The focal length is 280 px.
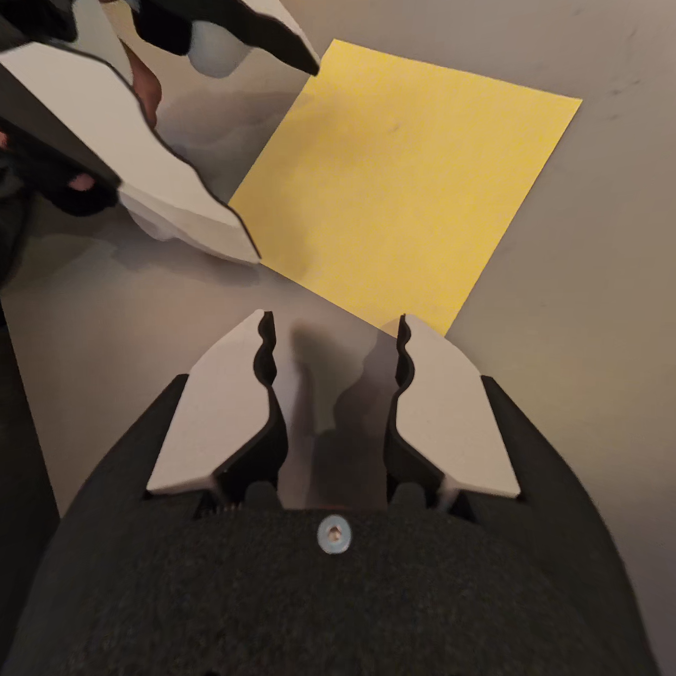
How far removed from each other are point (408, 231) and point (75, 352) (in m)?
0.220

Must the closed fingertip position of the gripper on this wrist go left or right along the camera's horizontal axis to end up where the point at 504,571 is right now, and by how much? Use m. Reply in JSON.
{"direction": "right", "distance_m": 0.027}

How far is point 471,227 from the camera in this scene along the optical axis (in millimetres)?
148

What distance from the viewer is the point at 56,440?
173mm

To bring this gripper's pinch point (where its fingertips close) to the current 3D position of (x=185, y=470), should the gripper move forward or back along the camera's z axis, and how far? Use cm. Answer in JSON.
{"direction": "back", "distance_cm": 8.0}

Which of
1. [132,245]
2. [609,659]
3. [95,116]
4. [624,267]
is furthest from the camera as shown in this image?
[132,245]

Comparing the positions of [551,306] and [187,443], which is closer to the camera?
[187,443]

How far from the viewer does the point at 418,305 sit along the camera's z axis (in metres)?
0.147

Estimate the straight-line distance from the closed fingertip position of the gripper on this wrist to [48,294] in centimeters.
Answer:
20.7

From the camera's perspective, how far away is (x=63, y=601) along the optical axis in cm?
4.4

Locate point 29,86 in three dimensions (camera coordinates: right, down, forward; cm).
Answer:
(-9.4, -7.7, 8.6)

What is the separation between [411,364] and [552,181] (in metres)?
0.132

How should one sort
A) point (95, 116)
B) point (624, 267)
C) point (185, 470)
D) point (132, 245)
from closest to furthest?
point (185, 470) < point (95, 116) < point (624, 267) < point (132, 245)

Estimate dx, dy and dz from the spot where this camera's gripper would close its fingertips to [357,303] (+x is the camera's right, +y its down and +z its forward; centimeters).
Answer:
(1.1, -0.8, 1.0)

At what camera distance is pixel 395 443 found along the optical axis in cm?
7.1

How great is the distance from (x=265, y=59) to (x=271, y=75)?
0.016 m

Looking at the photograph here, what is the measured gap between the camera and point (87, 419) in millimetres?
172

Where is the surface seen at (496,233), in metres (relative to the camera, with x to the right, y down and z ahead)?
(0.081, -0.053, 0.145)

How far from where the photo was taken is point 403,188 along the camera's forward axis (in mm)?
159

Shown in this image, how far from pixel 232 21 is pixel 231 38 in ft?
0.050

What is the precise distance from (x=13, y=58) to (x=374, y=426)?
180 millimetres

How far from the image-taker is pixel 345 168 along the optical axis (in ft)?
0.553

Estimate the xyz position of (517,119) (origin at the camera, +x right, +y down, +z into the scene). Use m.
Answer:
(0.097, -0.118, 0.153)

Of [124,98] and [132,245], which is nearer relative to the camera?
[124,98]

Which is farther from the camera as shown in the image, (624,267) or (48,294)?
(48,294)

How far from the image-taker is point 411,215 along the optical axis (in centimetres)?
15.6

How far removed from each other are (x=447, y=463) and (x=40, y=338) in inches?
10.14
